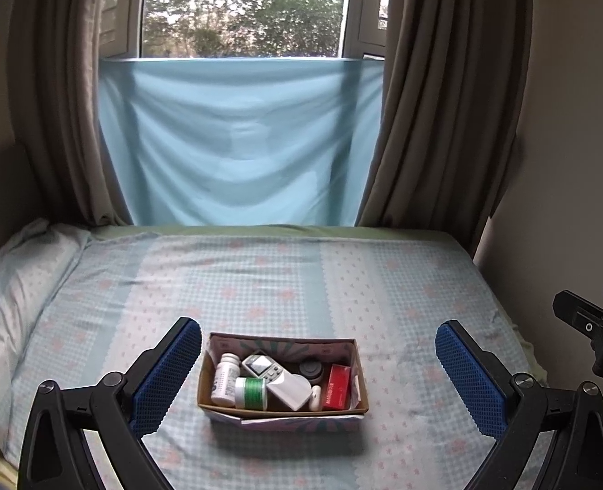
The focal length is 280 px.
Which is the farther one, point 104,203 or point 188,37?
point 104,203

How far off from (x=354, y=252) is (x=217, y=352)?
604 mm

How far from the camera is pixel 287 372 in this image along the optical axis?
1.898 feet

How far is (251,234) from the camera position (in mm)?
1058

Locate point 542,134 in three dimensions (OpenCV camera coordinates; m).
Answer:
(0.850, -0.399, 0.663)

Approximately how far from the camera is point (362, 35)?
0.821m

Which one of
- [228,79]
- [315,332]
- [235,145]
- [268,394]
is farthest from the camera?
[235,145]

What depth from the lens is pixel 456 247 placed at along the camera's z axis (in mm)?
1063

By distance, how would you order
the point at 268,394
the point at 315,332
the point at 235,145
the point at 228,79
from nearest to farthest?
the point at 268,394 → the point at 315,332 → the point at 228,79 → the point at 235,145

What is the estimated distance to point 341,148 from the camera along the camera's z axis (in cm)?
107.2

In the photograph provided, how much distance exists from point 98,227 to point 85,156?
34.8cm

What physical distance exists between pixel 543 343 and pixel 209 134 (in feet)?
4.840

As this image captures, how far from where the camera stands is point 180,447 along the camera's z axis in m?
0.448

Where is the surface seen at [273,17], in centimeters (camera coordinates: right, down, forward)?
(-11.7, -83.0, 77.5)

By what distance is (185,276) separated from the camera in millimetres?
871

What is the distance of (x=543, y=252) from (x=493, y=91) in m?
0.624

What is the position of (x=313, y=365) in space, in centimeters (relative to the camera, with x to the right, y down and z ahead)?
(2.6, 27.4, 60.1)

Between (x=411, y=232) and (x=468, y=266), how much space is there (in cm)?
28.9

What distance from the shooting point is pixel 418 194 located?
1046 millimetres

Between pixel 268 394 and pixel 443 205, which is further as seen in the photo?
pixel 443 205

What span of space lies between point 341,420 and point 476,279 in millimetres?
757

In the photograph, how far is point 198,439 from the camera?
0.470 meters
